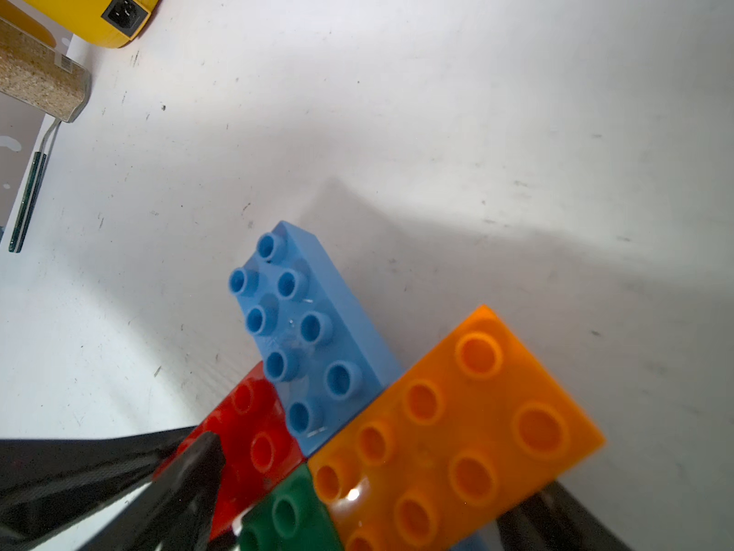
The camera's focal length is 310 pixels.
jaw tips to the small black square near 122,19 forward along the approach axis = 285 millimetres.
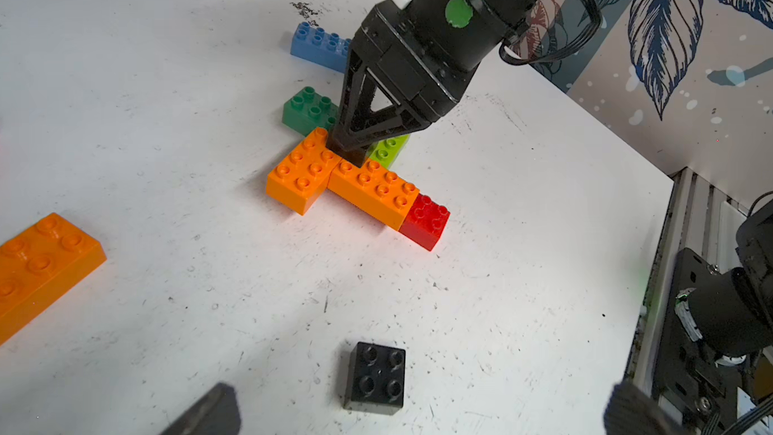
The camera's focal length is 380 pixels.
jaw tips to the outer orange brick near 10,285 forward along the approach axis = 82 millimetres.
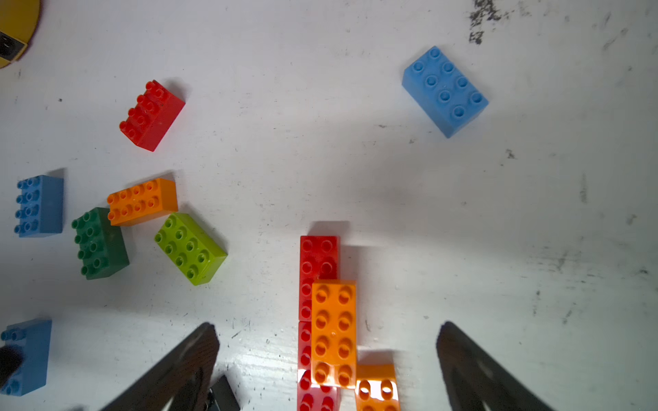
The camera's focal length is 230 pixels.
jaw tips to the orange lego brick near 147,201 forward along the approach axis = 138 millimetres.
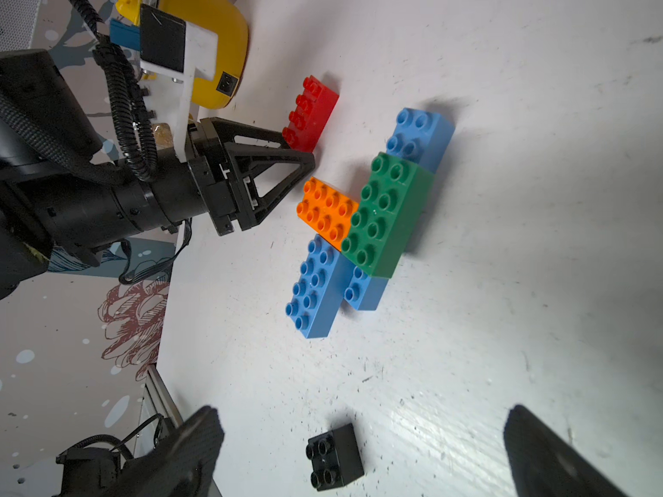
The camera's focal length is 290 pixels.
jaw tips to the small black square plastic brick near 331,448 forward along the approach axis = 60 millimetres.
